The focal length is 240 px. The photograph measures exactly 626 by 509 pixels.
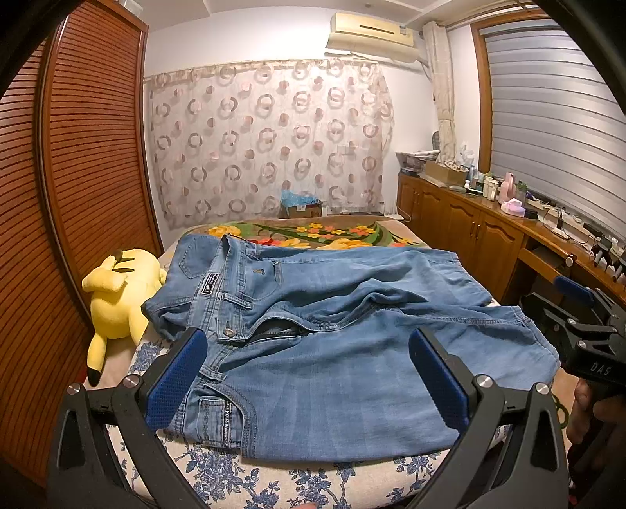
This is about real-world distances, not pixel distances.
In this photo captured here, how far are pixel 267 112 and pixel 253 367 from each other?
6.992 feet

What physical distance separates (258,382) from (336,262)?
290 millimetres

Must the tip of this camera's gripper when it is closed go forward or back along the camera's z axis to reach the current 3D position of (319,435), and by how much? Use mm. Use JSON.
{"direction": "forward", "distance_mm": 76}

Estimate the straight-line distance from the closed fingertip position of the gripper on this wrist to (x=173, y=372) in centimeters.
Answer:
7.5

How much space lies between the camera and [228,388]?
24.9cm

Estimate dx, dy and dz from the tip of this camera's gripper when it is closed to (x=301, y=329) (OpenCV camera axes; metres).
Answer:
(-0.007, 0.059, 0.215)

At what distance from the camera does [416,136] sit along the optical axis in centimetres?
209.8

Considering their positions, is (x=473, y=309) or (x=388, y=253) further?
(x=388, y=253)

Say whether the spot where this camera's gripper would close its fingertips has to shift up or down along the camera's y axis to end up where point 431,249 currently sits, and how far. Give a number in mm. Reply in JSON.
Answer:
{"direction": "up", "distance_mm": 72}

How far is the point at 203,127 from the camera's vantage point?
1748 millimetres

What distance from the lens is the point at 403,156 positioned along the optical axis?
2.173m

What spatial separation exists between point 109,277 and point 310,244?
0.980 metres

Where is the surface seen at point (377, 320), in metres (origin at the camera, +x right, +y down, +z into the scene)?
(0.108, 0.085, 0.352)

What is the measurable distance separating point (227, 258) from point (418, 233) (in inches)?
81.29

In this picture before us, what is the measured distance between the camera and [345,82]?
5.753 feet

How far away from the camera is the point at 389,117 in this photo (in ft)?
6.415

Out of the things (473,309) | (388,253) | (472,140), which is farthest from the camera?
(472,140)

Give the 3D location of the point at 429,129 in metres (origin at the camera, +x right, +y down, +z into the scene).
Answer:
(1.321, -1.454, 2.068)

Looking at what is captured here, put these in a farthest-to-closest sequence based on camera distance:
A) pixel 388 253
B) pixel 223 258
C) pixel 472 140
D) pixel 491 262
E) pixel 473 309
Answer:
pixel 472 140 > pixel 491 262 > pixel 388 253 > pixel 223 258 > pixel 473 309

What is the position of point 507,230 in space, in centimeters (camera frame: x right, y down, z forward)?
(120.6, -20.7, 107.5)

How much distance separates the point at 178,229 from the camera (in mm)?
2122

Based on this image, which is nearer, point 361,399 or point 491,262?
point 361,399

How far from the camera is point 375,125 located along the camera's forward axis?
198.1 cm

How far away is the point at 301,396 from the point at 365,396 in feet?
0.248

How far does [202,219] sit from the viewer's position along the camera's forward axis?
2.117m

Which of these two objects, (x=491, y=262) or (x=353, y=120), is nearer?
(x=491, y=262)

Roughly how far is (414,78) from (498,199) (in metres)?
1.531
